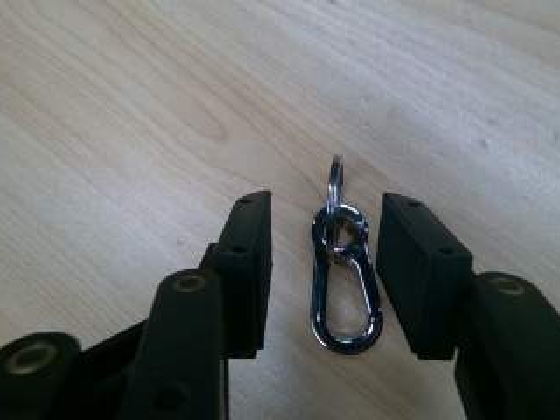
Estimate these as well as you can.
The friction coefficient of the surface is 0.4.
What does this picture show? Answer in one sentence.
A shiny metal clip with a ring through one end lies on a light wood-grain surface between two black gripper fingers.
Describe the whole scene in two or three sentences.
Two black gripper fingers reach in from the bottom of the view, open on either side of a shiny metal clip. The clip has a metal ring through its far end and rests on a pale surface with a wood grain pattern. Nothing else is on the surface in view.
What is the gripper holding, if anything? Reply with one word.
Nothing
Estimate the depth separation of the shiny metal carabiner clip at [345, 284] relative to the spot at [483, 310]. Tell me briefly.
6.1 centimeters behind.
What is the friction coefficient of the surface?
The friction coefficient of the surface is 0.4.
